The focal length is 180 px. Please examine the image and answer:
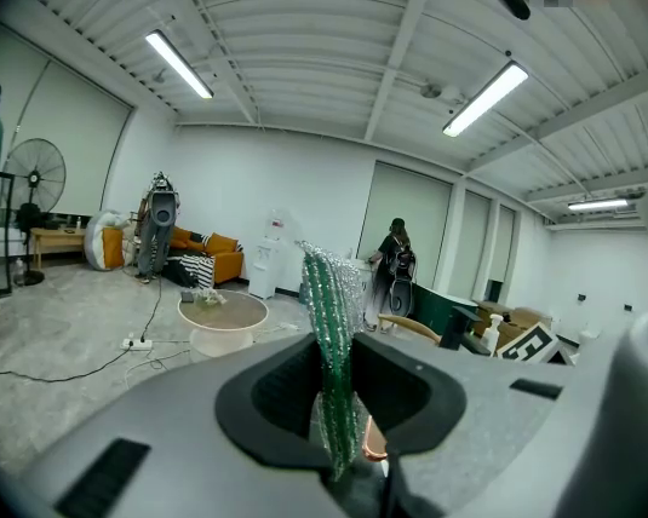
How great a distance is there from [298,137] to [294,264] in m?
2.17

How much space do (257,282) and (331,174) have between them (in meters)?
2.05

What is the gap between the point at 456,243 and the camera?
284.8cm

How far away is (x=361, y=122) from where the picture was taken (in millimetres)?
2326

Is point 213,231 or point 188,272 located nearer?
point 188,272

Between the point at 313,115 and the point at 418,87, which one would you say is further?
the point at 313,115

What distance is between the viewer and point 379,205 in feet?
9.58

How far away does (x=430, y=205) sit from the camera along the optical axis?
9.539 ft

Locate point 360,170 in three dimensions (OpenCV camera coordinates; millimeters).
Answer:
(594, -1478, 2785)

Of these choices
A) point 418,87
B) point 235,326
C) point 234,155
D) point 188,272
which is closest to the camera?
point 235,326

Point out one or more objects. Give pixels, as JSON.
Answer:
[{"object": "scrubber", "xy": [332, 345]}]

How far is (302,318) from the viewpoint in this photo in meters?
2.26

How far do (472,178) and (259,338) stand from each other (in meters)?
4.26

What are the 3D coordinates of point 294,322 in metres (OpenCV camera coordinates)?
(-0.349, 0.761, 2.133)

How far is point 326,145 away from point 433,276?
3.00 metres

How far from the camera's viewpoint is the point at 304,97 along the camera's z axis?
1988mm

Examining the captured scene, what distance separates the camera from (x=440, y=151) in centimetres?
246.1

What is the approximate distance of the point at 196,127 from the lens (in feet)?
8.87
